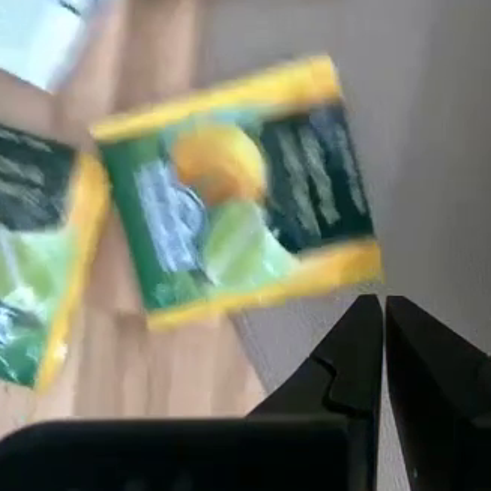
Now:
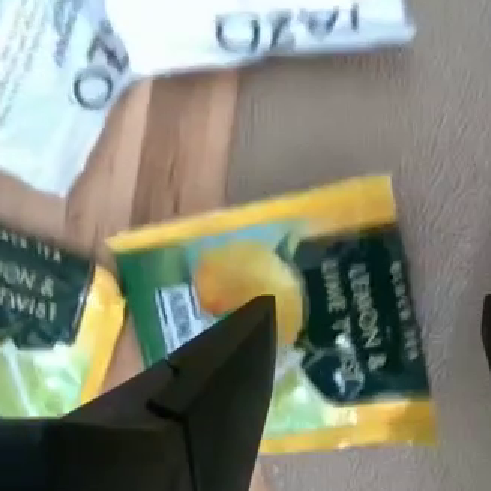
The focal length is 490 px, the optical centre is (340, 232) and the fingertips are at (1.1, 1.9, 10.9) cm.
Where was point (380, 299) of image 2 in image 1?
[329, 161]
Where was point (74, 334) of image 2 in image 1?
[61, 214]
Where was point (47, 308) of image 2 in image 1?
[35, 193]
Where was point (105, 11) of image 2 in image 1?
out of view
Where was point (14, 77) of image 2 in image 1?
out of view
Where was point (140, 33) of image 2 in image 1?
out of view
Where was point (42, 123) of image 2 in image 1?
[28, 21]
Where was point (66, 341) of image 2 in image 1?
[53, 221]
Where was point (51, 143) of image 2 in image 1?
[38, 42]
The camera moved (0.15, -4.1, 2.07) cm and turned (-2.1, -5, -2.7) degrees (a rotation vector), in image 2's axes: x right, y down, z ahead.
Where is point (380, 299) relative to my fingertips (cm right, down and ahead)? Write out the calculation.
Match in image 1: (329, 161)
Lens distortion: small
With the camera's turn undone = (329, 161) rotated by (2.1, 5, 2.7) degrees = (376, 143)
Disparity in y = 143 - 299 = -156 px
Pixels from centre = 143 - 232 = -89 px
Depth = (focal length * move down - pixels from centre * move ahead) / disparity = (490 * (-4.1) - (-89) * 2.07) / (-156) = (-2009 - (-184.23)) / (-156) = -1824.77 / (-156) = 11.7 cm
Right of the camera = (x - centre x) * depth / focal length = (380 - 340) * 11.7 / 490 = 1.0 cm
Down from the camera = (y - centre y) * depth / focal length = (299 - 232) * 11.7 / 490 = 1.6 cm
From the fingertips = (right, down, depth) - fingertips = (1.0, 1.6, 11.7) - (1.1, 1.9, 10.9) = (-0.1, -0.3, 0.8) cm
Between the fingers? maybe
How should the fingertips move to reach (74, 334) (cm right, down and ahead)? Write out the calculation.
Match in image 1: (61, 214)
Lens distortion: small
With the camera's turn undone = (61, 214) rotated by (2.1, 5, 2.7) degrees = (116, 186)
Disparity in y = 186 - 334 = -148 px
Pixels from centre = 186 - 232 = -46 px
Depth = (focal length * move down - pixels from centre * move ahead) / disparity = (490 * (-4.1) - (-46) * 2.07) / (-148) = (-2009 - (-95.22)) / (-148) = -1913.78 / (-148) = 12.9 cm
Right of the camera = (x - centre x) * depth / focal length = (74 - 340) * 12.9 / 490 = -7.0 cm
Down from the camera = (y - centre y) * depth / focal length = (334 - 232) * 12.9 / 490 = 2.7 cm
From the fingertips = (right, down, depth) - fingertips = (-7.0, 2.7, 12.9) - (1.1, 1.9, 10.9) = (-8.1, 0.8, 2.0) cm
Between the fingers? no
